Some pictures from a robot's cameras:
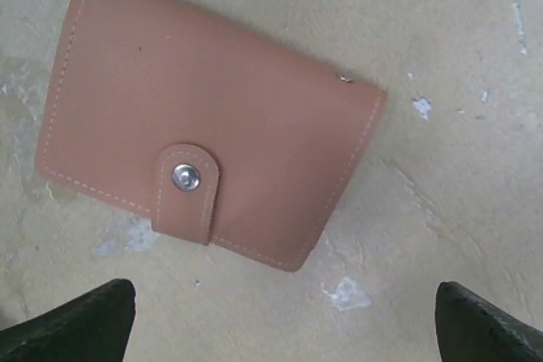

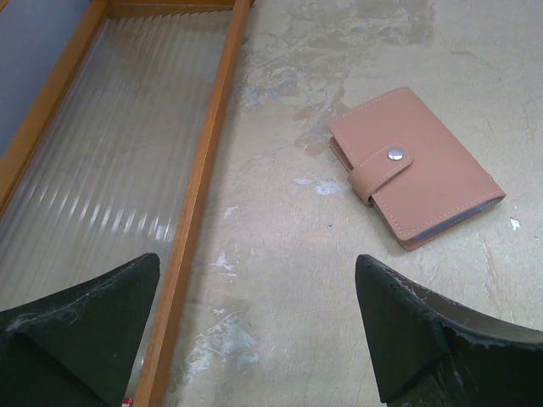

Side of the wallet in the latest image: right.
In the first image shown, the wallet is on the left.
